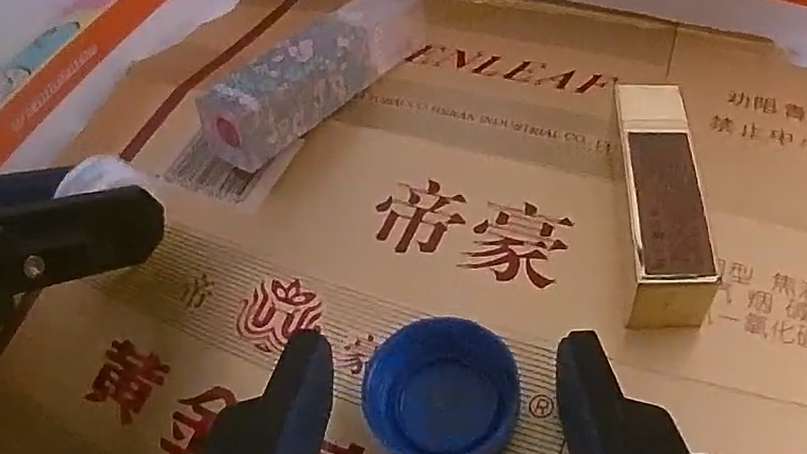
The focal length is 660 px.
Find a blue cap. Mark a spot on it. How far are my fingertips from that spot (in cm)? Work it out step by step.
Where the fingertips would meet: pixel (455, 358), depth ≈ 12.9 cm
Blue cap: pixel (440, 396), depth ≈ 12.5 cm
Forward = object depth - fingertip depth = 12.5 - 12.9 = -0.4 cm
Right of the fingertips ≈ -0.3 cm
Down from the fingertips ≈ 0.7 cm
Distance = √(forward² + right² + down²) = √((-0.4)² + (-0.3)² + 0.7²) = 0.9 cm
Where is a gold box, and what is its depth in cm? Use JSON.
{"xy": [676, 276], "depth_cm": 12.3}
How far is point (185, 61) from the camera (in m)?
0.223
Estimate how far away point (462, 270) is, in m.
0.151
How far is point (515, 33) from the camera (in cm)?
21.8
